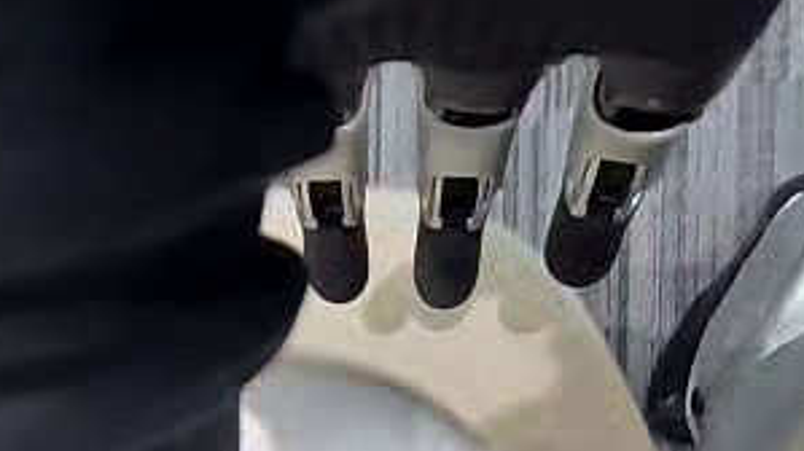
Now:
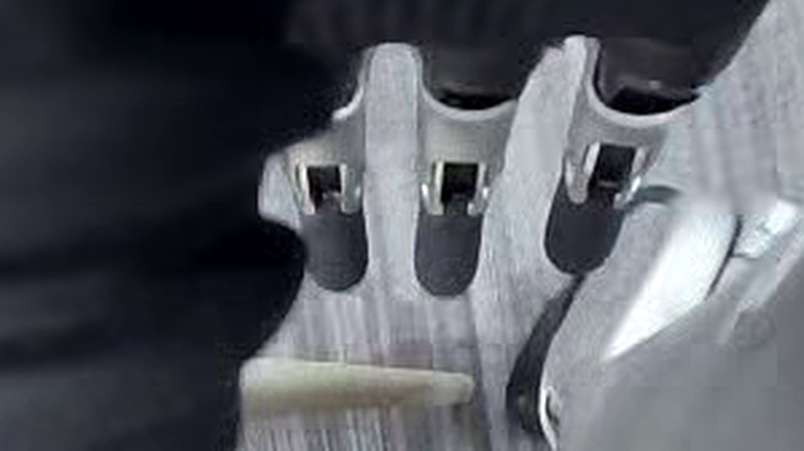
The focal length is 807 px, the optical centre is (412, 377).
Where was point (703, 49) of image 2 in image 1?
on the gripper
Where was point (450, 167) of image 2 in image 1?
on the gripper
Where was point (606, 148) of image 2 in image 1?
on the gripper
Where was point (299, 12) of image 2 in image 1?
on the gripper
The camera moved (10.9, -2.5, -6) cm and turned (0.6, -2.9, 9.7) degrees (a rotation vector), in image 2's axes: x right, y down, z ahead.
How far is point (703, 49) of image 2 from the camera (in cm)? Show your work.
Match in image 1: it moves with the camera, so can't triangulate
Estimated depth ≈ 9.0 cm
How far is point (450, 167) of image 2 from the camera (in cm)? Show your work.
Match in image 1: it moves with the camera, so can't triangulate
Estimated depth ≈ 15.3 cm
